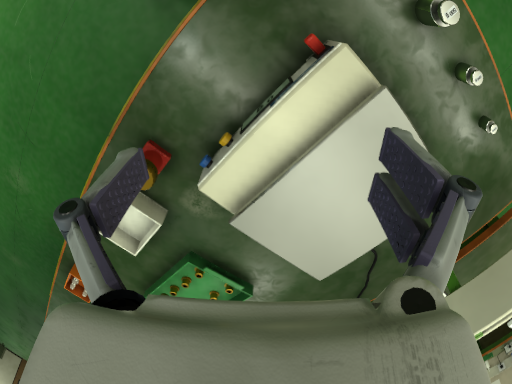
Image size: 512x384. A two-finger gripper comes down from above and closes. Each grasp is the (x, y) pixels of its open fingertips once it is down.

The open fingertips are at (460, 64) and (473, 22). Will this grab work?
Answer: No

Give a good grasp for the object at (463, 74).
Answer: [[460, 88], [468, 57]]

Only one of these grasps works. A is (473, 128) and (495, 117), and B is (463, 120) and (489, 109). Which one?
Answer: A

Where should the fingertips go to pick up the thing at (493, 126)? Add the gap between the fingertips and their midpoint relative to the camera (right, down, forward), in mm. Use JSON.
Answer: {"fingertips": [[479, 134], [489, 111]], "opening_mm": 45, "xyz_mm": [392, -118, 322]}

